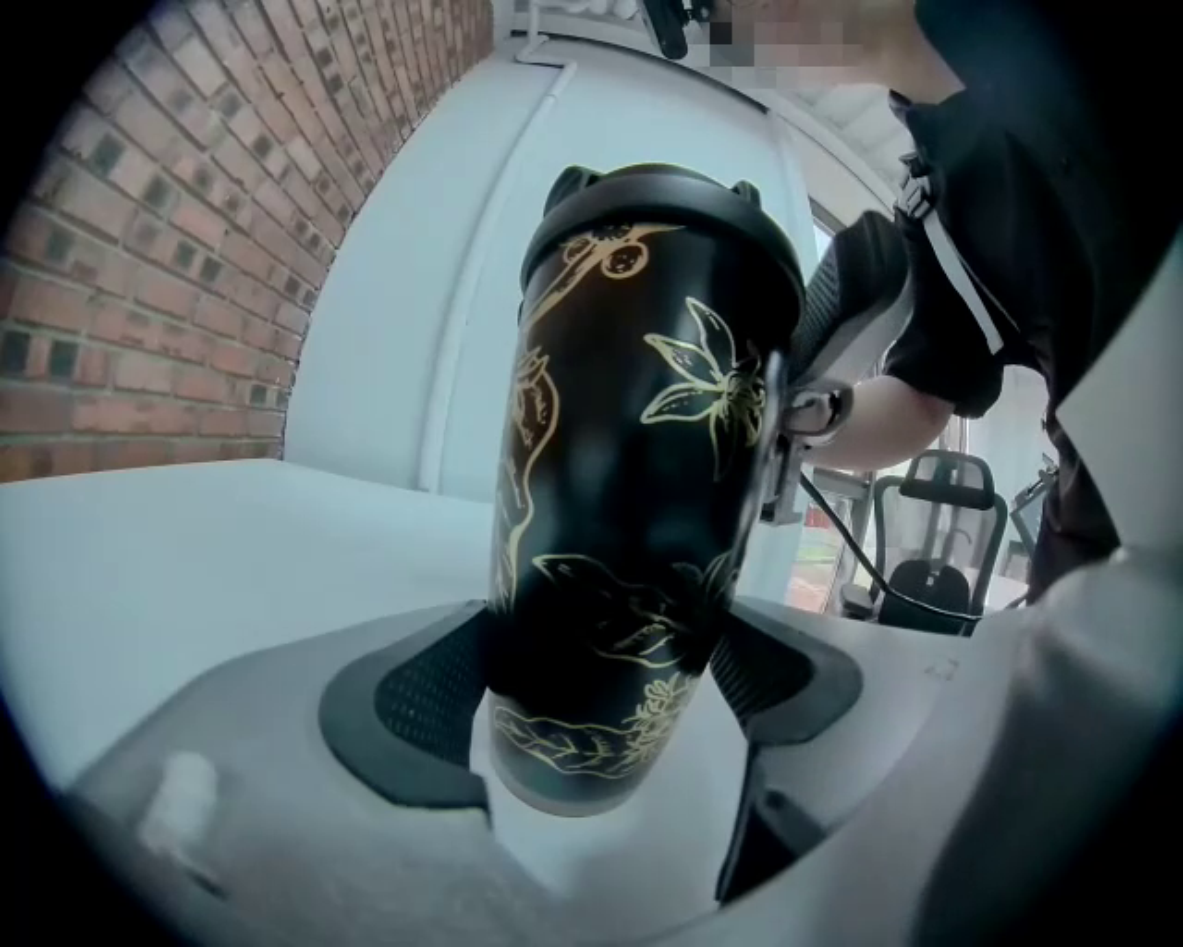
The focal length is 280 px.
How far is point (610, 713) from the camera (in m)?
0.077
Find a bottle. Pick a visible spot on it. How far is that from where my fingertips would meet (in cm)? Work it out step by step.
Where the fingertips would meet: pixel (616, 594), depth: about 11.0 cm
Bottle: pixel (629, 461), depth: about 6.8 cm
Ahead = object depth - fingertip depth = 6.8 - 11.0 = -4.2 cm
Right of the fingertips: about 0.0 cm
Down from the fingertips: about -5.5 cm
Straight-line distance = sqrt(ahead^2 + right^2 + down^2) = sqrt((-4.2)^2 + 0.0^2 + (-5.5)^2) = 6.9 cm
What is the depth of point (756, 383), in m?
0.072
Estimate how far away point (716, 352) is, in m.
0.067
